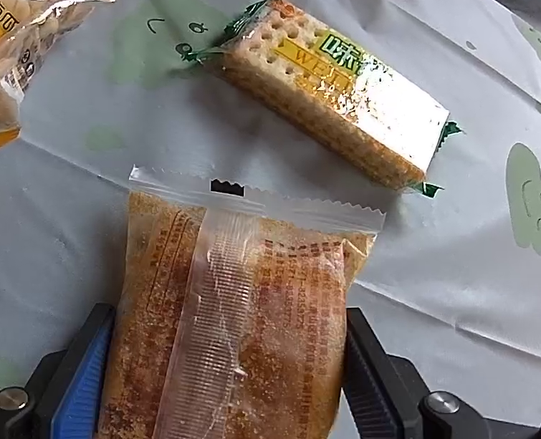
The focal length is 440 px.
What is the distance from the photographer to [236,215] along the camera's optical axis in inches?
4.71

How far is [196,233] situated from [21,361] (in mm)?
61

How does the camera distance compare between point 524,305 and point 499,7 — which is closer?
point 524,305

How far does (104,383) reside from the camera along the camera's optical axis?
3.71 inches

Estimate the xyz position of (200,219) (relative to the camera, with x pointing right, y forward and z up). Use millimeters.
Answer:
(-18, 116, 0)

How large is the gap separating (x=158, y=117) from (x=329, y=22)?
108mm

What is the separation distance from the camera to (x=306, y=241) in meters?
0.117

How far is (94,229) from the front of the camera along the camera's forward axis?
0.413 ft

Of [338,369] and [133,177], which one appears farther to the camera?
[133,177]

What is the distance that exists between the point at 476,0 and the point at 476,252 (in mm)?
217

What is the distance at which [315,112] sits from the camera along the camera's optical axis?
15.7cm

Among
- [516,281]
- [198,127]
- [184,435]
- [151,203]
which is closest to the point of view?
[184,435]

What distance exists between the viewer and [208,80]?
0.164 meters

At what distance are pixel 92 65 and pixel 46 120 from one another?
0.030 m

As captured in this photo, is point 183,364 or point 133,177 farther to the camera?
point 133,177

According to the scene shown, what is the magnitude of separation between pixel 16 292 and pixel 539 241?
8.86 inches

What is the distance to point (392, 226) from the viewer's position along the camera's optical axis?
6.50 inches

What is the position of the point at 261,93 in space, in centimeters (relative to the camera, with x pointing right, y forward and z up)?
(-0.3, 16.2, 4.8)

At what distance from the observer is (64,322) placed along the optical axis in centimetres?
11.2

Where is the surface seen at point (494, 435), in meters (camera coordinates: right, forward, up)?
(0.047, 0.075, -0.044)

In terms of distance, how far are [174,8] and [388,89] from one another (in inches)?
3.88

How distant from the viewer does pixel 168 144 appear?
146 millimetres

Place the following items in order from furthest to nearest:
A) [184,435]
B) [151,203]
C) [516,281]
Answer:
1. [516,281]
2. [151,203]
3. [184,435]
